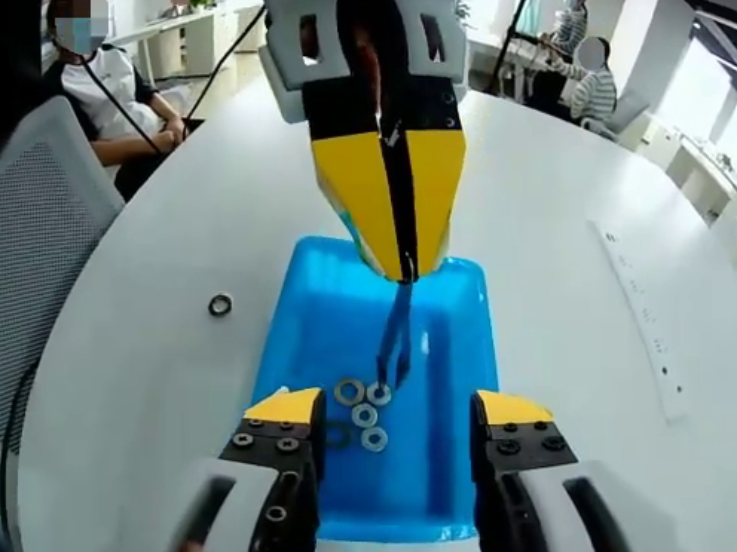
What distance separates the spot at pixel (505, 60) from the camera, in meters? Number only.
1.569
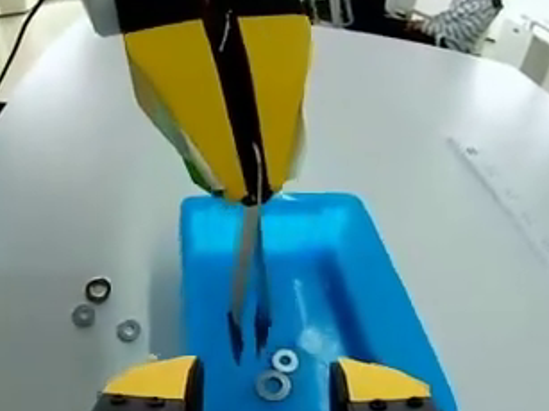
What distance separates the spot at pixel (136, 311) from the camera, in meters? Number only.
0.224
